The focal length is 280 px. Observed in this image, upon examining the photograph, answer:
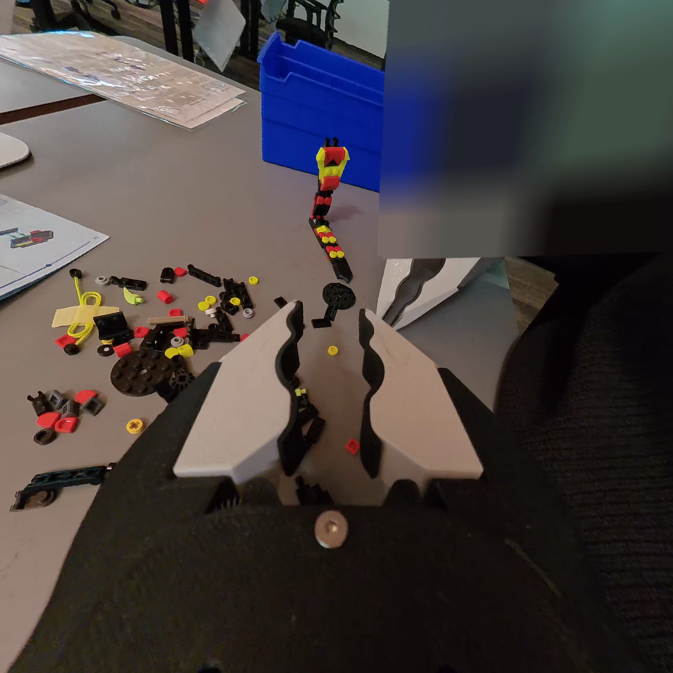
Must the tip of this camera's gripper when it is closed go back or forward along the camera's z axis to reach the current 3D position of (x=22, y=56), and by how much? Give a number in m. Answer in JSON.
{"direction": "forward", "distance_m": 0.218}

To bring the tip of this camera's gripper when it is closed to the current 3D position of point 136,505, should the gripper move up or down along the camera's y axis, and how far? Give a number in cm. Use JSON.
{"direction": "down", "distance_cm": 4.8}

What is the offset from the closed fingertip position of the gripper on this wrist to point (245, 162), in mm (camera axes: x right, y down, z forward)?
(-120, -215, 220)

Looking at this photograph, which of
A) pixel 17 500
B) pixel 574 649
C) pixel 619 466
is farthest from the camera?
pixel 619 466

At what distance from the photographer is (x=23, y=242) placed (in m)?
0.210

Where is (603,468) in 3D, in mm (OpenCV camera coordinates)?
(158, 78, 168)

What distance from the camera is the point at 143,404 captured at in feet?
0.552

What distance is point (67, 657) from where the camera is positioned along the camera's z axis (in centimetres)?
3.8

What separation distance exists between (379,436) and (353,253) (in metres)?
0.275

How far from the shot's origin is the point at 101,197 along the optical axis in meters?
0.261

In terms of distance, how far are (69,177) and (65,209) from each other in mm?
53

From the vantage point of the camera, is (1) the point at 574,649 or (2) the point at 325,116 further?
(2) the point at 325,116

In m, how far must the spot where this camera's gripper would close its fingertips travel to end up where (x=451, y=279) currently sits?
0.115

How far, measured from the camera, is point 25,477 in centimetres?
13.5

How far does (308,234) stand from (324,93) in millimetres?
165

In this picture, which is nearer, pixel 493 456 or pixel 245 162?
pixel 493 456

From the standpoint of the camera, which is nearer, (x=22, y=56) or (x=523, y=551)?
(x=523, y=551)

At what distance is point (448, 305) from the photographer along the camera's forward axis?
1.012ft

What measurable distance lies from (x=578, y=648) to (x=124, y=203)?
0.365 metres

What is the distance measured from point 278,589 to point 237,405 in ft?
0.148

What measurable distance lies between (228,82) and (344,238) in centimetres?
47.0

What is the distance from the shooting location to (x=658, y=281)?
0.201 m

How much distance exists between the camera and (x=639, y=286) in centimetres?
21.0

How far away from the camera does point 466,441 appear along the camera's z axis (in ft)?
0.229

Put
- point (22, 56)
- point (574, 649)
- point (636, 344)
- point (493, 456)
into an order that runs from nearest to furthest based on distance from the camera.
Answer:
point (574, 649)
point (493, 456)
point (636, 344)
point (22, 56)

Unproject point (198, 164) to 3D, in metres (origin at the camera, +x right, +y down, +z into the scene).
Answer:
(-0.165, -0.206, 0.339)

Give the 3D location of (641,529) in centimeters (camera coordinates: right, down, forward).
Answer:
(16.0, 10.2, 14.8)
